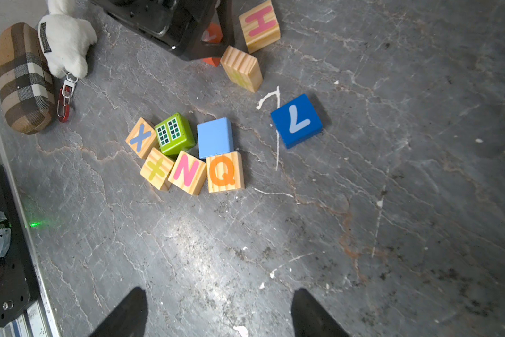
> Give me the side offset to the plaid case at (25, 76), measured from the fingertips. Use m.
left 0.250 metres
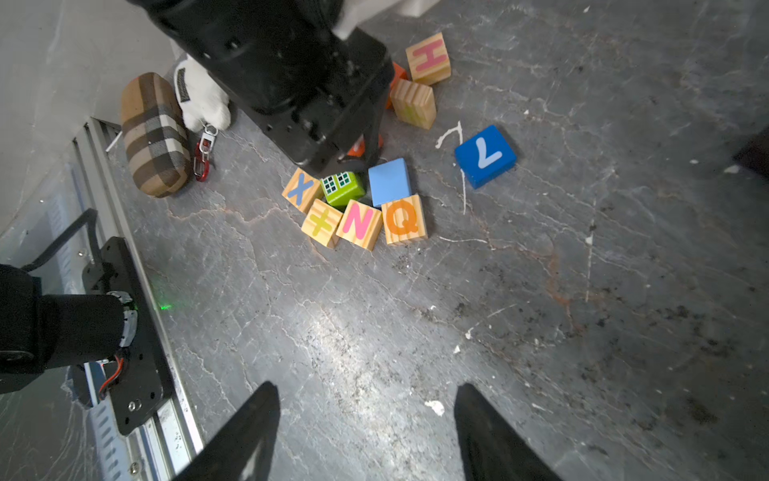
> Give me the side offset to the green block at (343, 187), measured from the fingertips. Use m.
left 0.024 metres
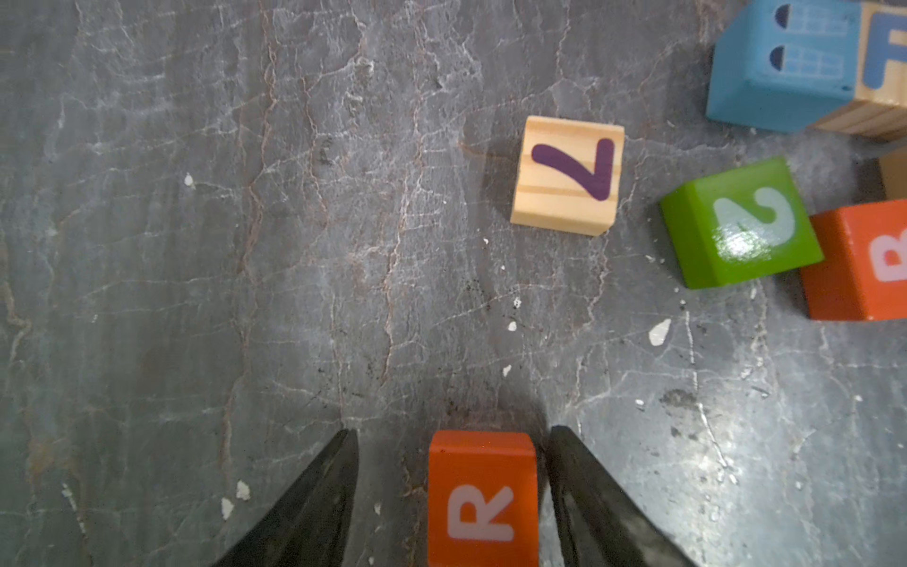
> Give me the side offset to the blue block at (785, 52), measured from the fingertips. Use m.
right 0.095 metres
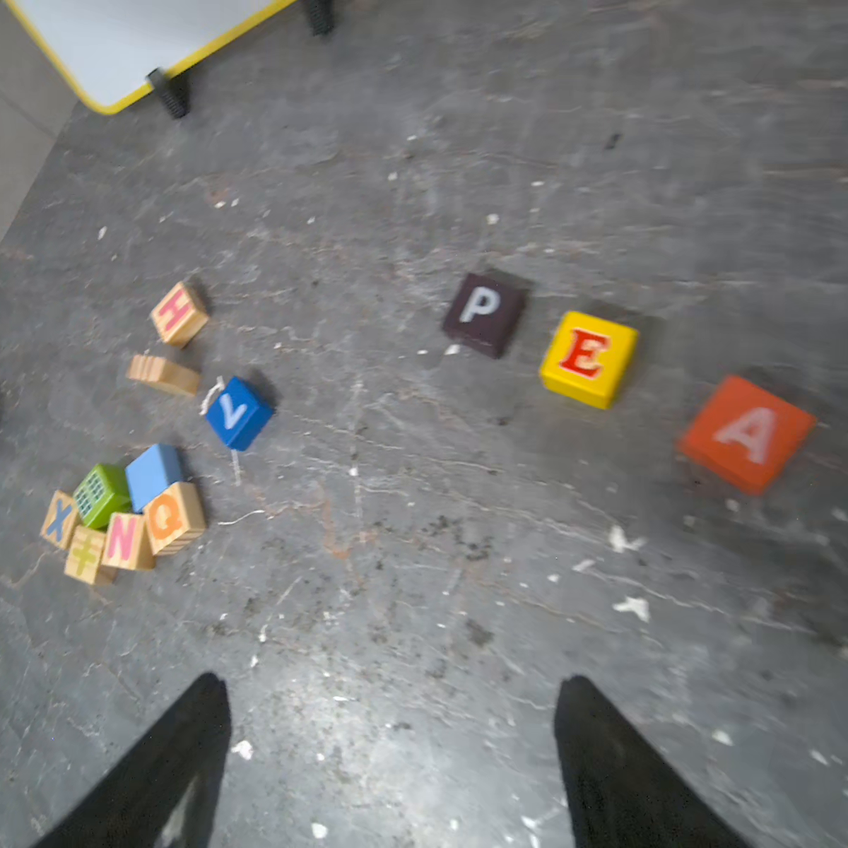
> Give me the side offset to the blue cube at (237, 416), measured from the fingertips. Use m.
left 0.094 metres
